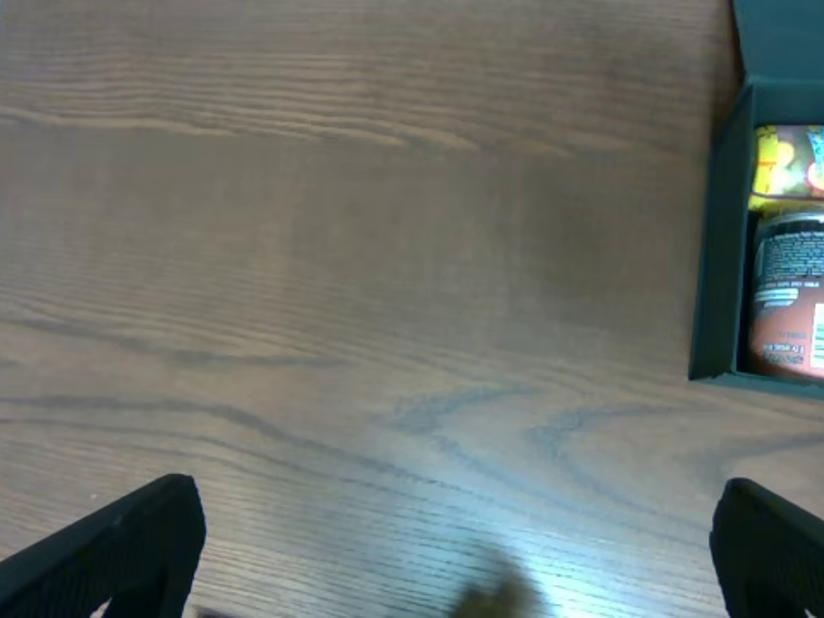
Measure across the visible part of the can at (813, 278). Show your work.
Physical span ≈ 9.9 cm
Edge pixels: (807, 376), (819, 209)
Span in pixels = √((819 − 807)² + (376 − 209)²) = 167 px
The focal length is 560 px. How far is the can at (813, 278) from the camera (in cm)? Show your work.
Distance = focal length × physical span ÷ span in pixels = 560 × 9.9 ÷ 167 = 33.2 cm
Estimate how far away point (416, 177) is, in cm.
44.8
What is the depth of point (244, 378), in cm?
44.3
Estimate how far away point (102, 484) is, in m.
0.45
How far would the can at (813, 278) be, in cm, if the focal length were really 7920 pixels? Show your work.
Distance = focal length × physical span ÷ span in pixels = 7920 × 9.9 ÷ 167 = 469.5 cm
